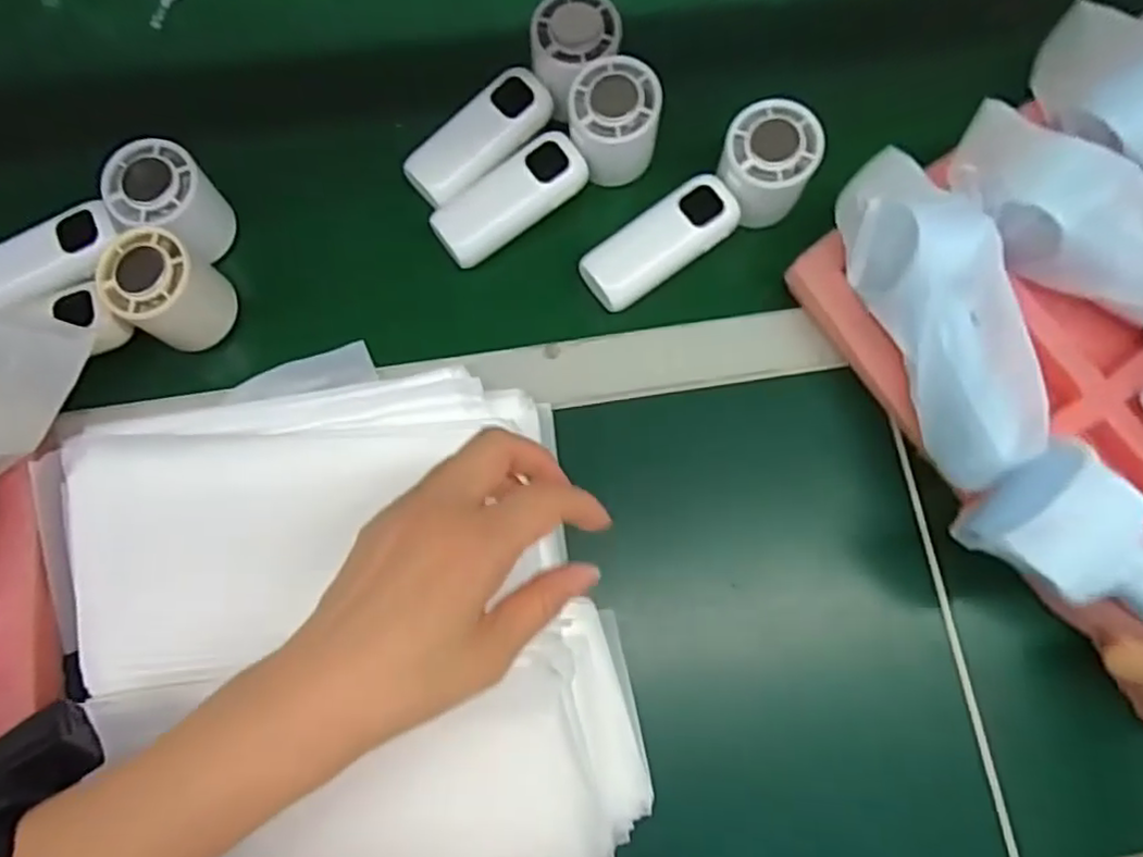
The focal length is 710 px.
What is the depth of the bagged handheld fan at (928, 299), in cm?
38.8
